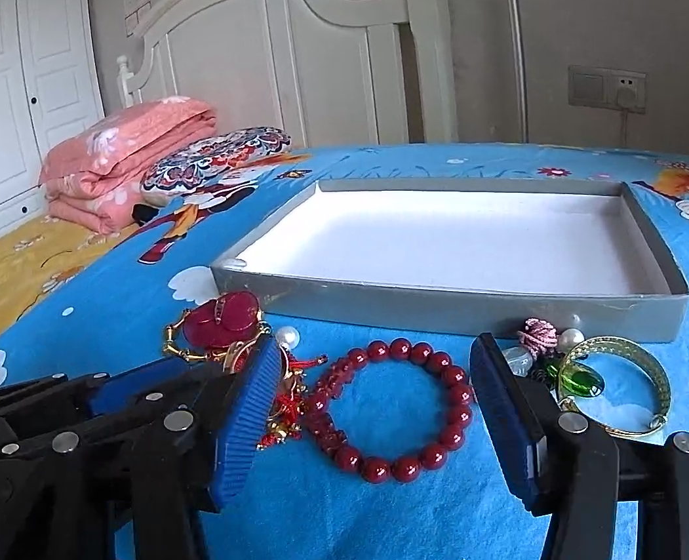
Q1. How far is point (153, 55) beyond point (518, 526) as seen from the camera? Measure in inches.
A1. About 47.7 inches

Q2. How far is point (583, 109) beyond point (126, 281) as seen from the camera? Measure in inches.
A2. About 13.9 inches

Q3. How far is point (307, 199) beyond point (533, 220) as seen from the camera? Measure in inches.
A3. About 2.8 inches

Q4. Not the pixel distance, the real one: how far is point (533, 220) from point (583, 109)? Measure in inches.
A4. About 23.9 inches

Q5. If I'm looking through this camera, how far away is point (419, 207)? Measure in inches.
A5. About 13.8 inches

